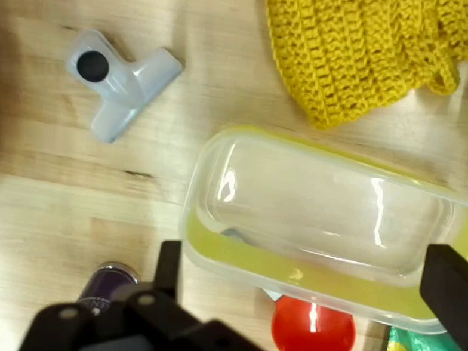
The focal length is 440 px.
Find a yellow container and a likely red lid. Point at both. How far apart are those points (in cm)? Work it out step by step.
Yellow container: at (337, 222), depth ~ 38.7 cm
Likely red lid: at (313, 328), depth ~ 38.5 cm
Difference in the image plane ~ 9.6 cm
Depth difference = 38.7 - 38.5 = 0.2 cm
Total distance = sqrt(difference in the image plane**2 + depth difference**2) = sqrt(9.6**2 + 0.2**2) = 9.6 cm
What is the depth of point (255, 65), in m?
0.34
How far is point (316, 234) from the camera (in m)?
0.39
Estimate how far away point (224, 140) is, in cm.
33.8
